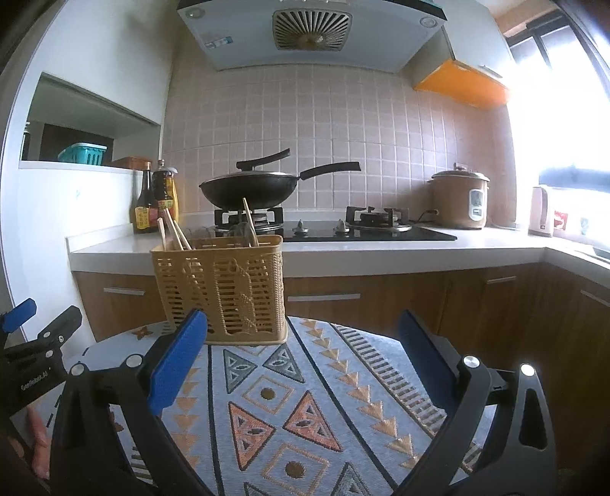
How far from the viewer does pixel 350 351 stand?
29.1cm

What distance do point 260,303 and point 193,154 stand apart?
0.91m

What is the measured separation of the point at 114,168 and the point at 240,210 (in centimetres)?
52.1

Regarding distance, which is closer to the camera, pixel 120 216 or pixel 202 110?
pixel 120 216

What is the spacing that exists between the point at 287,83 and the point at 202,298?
1001 mm

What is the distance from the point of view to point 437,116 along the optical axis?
91.4cm

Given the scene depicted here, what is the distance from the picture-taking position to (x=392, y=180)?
3.215 feet

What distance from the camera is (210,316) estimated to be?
29.6cm

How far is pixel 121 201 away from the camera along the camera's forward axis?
2.161ft

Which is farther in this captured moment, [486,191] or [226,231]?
[486,191]

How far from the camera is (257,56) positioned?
0.77m

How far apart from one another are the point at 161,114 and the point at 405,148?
117.1 centimetres

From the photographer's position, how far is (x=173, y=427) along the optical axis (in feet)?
0.51

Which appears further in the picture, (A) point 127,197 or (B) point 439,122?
(B) point 439,122

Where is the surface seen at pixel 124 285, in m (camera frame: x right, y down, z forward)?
(-0.422, 0.088, 0.431)

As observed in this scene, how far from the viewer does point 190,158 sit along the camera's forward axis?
0.92m

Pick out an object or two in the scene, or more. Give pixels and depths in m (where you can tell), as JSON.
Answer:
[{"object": "kettle", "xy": [541, 212]}, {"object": "range hood", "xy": [313, 27]}, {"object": "rice cooker", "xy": [459, 200], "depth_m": 0.773}]

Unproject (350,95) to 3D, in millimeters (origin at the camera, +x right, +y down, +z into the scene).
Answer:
(213, -700, 891)
